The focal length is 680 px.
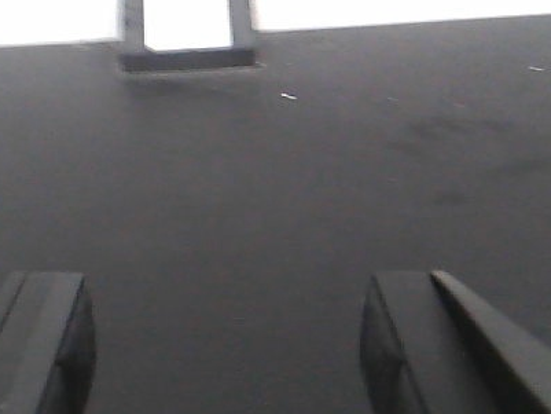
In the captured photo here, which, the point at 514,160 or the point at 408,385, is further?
the point at 514,160

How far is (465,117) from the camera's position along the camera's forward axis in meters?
0.636

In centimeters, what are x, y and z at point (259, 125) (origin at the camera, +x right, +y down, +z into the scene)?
(-1.5, -7.5, 62.6)

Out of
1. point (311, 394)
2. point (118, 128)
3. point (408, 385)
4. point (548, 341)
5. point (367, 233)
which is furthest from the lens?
point (118, 128)

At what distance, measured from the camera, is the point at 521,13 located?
80.7 cm

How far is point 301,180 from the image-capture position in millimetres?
561

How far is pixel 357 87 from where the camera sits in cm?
68.0

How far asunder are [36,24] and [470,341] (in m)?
0.743

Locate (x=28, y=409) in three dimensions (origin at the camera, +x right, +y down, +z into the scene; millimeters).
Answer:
(-30, 24, 82)

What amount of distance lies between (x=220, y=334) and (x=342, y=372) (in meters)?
0.078

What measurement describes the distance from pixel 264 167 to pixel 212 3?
9.29 inches

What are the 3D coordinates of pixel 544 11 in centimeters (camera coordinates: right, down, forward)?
(31.5, -23.0, 81.0)

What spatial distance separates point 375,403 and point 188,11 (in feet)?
2.134

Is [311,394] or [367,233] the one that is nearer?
[311,394]

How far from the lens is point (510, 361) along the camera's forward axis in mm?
89

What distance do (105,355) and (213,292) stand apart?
0.273ft

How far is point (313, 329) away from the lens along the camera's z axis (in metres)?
0.443

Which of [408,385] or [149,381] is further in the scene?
[149,381]

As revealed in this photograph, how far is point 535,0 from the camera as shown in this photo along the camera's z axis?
2.625 feet

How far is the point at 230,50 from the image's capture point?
696 mm

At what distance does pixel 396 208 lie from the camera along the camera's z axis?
21.11 inches

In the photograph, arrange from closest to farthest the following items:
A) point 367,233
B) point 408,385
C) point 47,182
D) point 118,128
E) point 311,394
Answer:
point 408,385 < point 311,394 < point 367,233 < point 47,182 < point 118,128

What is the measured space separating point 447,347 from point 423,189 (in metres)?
0.466
